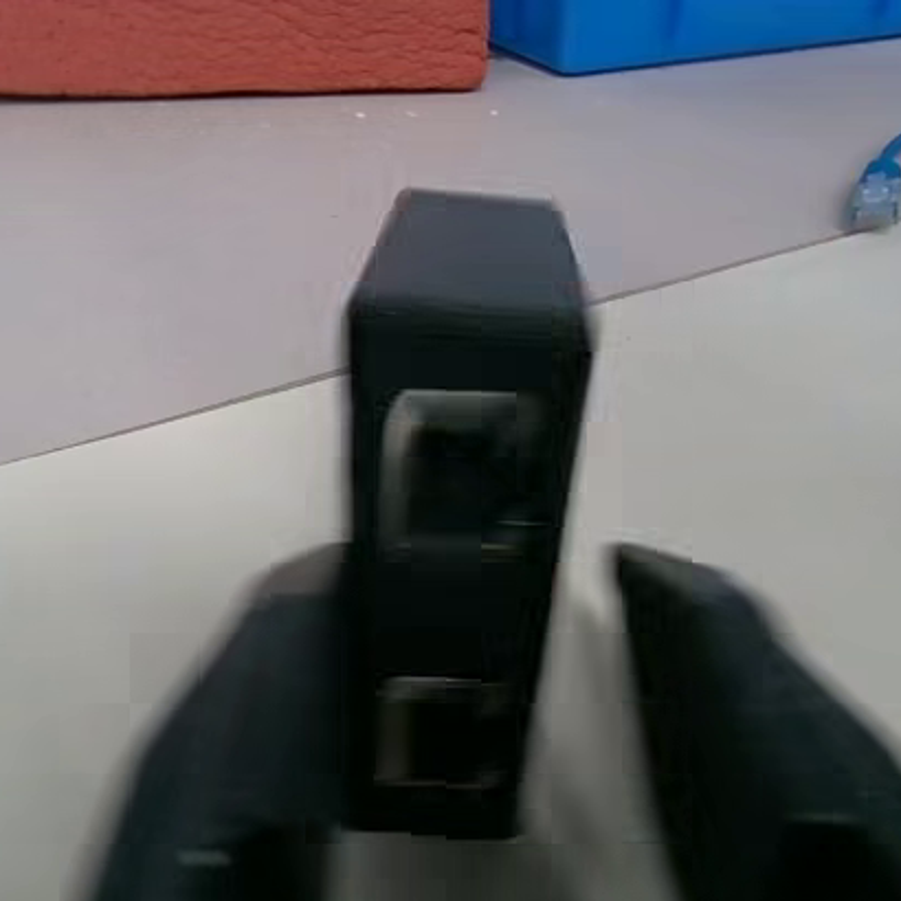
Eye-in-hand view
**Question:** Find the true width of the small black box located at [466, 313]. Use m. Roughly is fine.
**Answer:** ~0.02 metres.

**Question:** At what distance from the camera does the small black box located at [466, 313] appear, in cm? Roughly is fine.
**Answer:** ~7 centimetres.

